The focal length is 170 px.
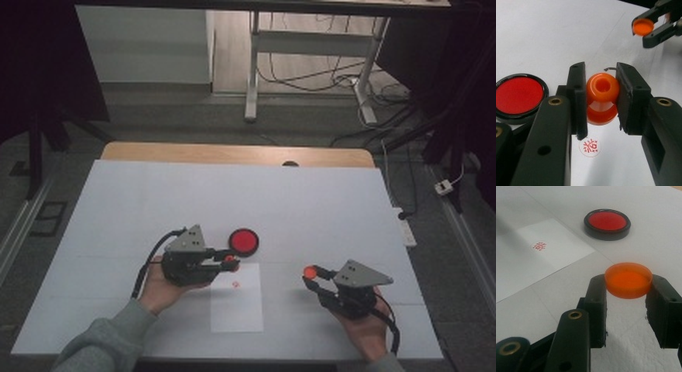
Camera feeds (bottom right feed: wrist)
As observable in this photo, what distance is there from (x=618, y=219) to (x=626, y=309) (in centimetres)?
14.9

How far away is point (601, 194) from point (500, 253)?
0.754 feet

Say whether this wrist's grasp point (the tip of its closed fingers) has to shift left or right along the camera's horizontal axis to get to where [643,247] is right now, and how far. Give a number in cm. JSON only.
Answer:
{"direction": "right", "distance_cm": 5.0}

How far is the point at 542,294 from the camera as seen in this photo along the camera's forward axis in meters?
0.173

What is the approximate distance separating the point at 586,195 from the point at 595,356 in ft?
0.988

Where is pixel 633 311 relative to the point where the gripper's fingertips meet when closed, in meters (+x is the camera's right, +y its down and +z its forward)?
(0.019, 0.024, 0.047)

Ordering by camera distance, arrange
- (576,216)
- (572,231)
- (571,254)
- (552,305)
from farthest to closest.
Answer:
(576,216), (572,231), (571,254), (552,305)

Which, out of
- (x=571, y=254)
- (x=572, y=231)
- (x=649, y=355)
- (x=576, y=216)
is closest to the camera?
(x=649, y=355)

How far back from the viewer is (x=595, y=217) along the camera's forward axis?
0.253 meters

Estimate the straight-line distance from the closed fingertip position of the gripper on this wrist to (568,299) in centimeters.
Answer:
7.4

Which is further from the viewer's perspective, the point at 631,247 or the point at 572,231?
the point at 572,231

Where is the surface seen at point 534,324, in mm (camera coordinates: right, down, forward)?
(-46, 39, 152)

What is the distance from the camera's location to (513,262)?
0.674 feet

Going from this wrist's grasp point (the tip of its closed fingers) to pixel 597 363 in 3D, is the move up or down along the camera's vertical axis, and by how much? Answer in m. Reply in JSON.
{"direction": "down", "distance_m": 0.058}

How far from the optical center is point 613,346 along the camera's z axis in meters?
0.136

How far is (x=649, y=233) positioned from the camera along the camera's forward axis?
0.806ft

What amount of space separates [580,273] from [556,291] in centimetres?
3.4

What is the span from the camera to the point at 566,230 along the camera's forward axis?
0.249 m

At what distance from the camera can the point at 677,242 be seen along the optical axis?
9.13 inches

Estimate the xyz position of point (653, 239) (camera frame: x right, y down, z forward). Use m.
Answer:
(0.095, -0.059, 0.237)

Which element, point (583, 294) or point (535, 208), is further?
point (535, 208)

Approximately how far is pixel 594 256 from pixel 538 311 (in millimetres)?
93

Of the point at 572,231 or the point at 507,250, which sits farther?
the point at 572,231

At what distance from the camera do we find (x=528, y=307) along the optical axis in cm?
16.4

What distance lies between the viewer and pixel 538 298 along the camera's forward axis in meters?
0.170

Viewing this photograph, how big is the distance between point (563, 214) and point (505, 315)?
0.184 meters

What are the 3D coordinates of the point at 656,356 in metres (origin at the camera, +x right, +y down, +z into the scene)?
(0.054, 0.062, 0.128)
